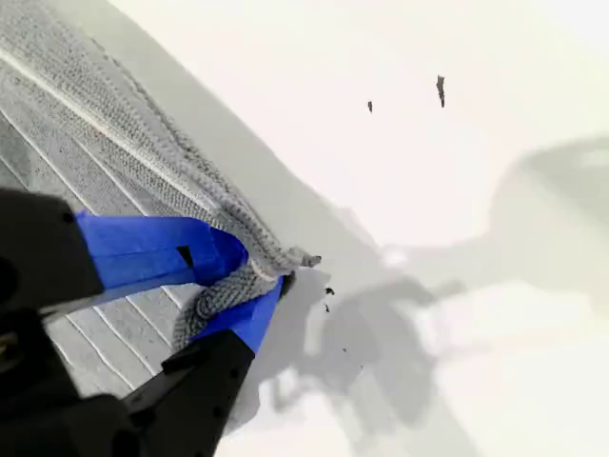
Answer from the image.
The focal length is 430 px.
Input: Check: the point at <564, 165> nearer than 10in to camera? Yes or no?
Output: Yes.
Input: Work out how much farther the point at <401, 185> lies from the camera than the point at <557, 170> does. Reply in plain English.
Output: That's about 0.9in.
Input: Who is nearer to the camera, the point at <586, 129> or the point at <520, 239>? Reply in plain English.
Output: The point at <586, 129> is the nearer one.
